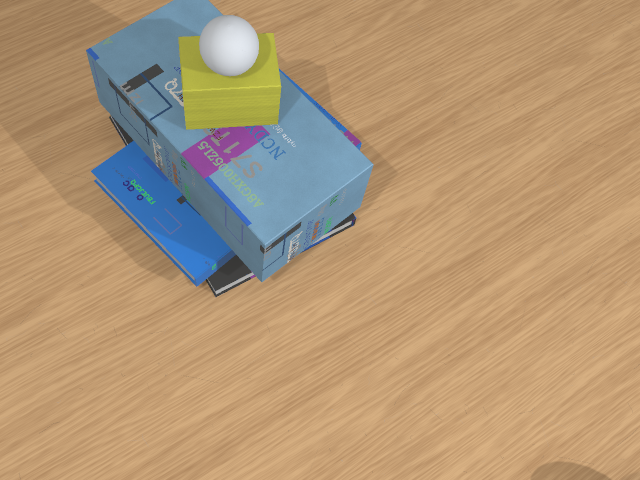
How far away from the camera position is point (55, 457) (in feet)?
1.97

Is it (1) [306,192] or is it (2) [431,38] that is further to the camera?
(2) [431,38]

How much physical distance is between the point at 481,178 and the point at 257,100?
261 mm

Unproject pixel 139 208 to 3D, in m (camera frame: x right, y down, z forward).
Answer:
(-0.153, -0.027, 0.662)

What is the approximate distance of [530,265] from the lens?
71.5 centimetres

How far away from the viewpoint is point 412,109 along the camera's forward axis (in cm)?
77.6

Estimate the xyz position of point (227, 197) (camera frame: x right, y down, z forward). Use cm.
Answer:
(-7.0, -3.2, 59.2)

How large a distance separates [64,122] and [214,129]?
0.634 ft

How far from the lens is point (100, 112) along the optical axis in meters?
0.74

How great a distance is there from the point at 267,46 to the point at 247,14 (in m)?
0.23

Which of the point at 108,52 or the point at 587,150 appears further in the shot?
the point at 587,150

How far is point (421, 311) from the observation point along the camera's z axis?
68.4 cm

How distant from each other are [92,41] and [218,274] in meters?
0.29

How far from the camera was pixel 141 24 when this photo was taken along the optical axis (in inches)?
25.72

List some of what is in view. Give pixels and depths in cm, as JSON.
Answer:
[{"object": "ball", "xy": [229, 45], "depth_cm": 54.2}]

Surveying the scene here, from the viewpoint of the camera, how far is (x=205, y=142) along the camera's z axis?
0.61 m

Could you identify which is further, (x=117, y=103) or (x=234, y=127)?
(x=117, y=103)

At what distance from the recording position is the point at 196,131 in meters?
0.61
